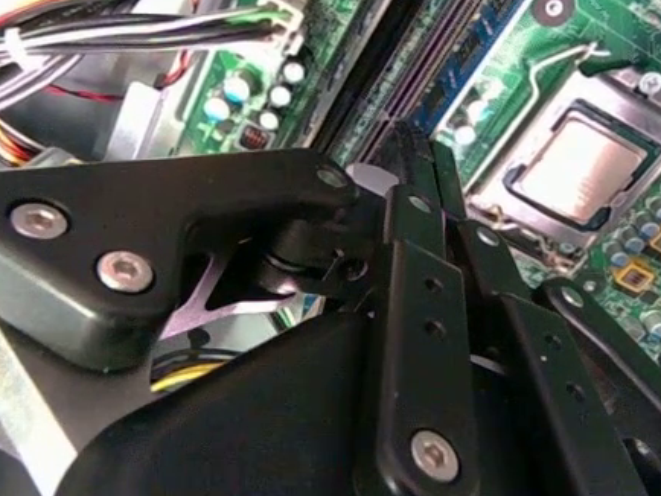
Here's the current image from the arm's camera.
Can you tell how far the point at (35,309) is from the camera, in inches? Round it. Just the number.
3

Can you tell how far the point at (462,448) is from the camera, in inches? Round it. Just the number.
3

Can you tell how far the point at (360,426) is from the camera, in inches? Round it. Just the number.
3

